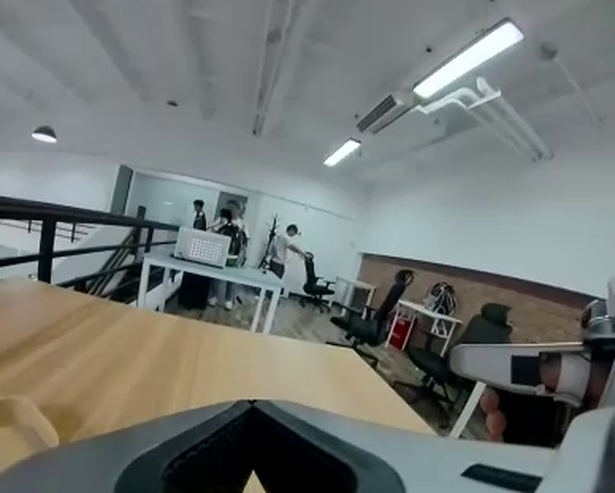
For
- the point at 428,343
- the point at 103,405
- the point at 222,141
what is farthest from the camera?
the point at 222,141

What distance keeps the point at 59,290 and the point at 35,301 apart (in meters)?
0.119

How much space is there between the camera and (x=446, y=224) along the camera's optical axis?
3359 mm

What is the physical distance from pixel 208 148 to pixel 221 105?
0.929 meters

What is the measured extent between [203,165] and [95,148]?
251.4 centimetres

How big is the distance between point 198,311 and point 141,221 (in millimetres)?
1454

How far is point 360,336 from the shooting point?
2285 mm

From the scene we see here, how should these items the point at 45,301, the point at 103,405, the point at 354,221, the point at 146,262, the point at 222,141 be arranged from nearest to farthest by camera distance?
the point at 103,405 → the point at 45,301 → the point at 146,262 → the point at 222,141 → the point at 354,221

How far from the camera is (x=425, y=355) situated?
1.889 metres

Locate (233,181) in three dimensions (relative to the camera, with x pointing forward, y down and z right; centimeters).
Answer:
(481.3, -140.0, -149.8)

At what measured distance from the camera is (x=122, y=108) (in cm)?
388.9

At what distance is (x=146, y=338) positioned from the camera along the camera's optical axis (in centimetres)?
43.3

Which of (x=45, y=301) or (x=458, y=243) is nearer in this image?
(x=45, y=301)

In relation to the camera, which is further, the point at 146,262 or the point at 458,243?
the point at 458,243

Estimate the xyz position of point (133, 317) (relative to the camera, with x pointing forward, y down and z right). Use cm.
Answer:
(50.6, 18.3, -45.9)

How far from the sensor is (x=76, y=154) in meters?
3.671

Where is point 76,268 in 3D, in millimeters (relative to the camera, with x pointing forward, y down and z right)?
(2407, 206, -3245)

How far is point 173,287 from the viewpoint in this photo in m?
3.029

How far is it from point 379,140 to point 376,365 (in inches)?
123.89

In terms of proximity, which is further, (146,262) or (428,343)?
(428,343)

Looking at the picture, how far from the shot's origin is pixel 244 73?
3137 mm

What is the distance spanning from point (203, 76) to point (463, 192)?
13.670 ft

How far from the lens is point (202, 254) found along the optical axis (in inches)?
68.73
